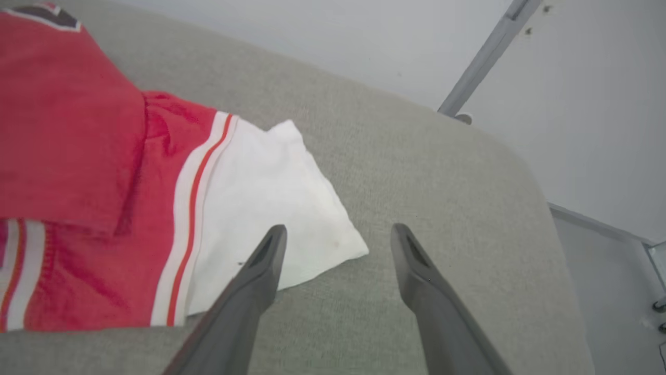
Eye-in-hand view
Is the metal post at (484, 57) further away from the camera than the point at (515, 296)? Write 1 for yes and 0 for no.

1

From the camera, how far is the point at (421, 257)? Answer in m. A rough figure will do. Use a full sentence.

The camera is separated from the point at (421, 257) by 0.08 metres.

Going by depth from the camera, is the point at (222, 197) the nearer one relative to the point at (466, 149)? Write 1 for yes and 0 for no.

1

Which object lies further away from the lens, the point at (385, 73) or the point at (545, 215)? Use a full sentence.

Between the point at (385, 73) and the point at (545, 215), the greater distance from the camera belongs to the point at (385, 73).

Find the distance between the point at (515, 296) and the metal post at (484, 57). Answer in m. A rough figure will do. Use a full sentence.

The real-world distance between the point at (515, 296) and the metal post at (484, 57) is approximately 0.40 metres.

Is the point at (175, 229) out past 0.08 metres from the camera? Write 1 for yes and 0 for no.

1

